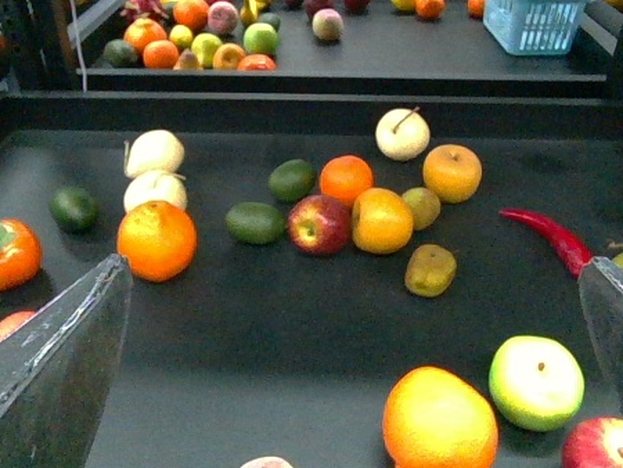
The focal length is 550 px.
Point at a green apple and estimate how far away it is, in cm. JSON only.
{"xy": [535, 381], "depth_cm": 51.2}
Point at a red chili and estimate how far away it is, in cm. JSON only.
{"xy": [569, 247], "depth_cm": 73.3}
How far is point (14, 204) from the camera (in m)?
0.85
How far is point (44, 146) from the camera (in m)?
1.00
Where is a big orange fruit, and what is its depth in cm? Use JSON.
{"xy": [439, 424], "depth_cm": 45.2}
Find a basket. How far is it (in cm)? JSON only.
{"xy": [535, 18], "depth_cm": 142.2}
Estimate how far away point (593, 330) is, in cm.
9.7
